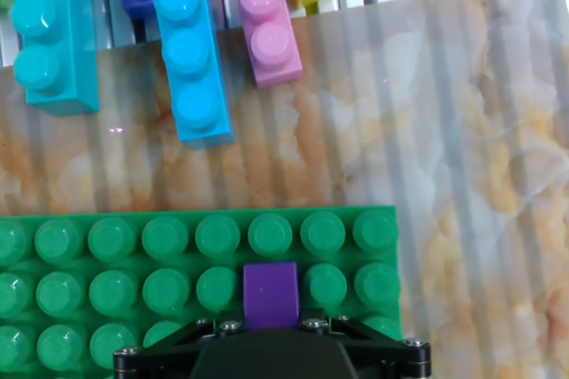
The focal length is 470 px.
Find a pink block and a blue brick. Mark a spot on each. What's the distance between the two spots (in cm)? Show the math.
Pink block: at (265, 35), depth ~ 29.0 cm
Blue brick: at (184, 21), depth ~ 28.1 cm
Difference in the image plane ~ 4.7 cm
Depth difference = 29.0 - 28.1 = 0.9 cm
Straight-line distance = sqrt(difference in the image plane**2 + depth difference**2) = sqrt(4.7**2 + 0.9**2) = 4.8 cm
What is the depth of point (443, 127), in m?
0.32
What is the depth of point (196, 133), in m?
0.28
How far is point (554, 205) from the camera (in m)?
0.32
